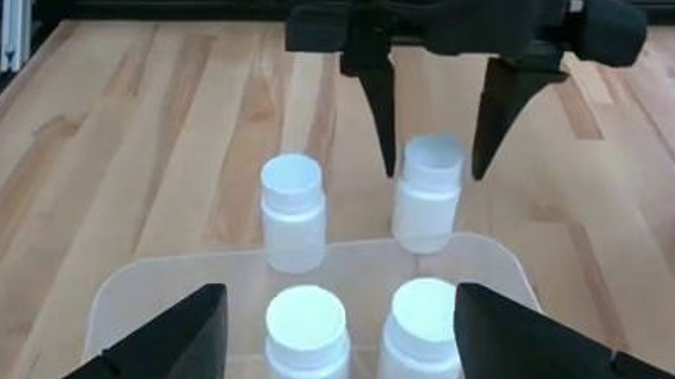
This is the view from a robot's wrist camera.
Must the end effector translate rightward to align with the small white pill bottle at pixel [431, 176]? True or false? true
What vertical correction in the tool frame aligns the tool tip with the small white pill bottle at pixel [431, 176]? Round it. down: 4 cm
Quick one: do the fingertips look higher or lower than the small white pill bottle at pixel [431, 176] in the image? lower
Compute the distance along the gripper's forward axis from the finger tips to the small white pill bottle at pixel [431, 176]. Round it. 22 cm
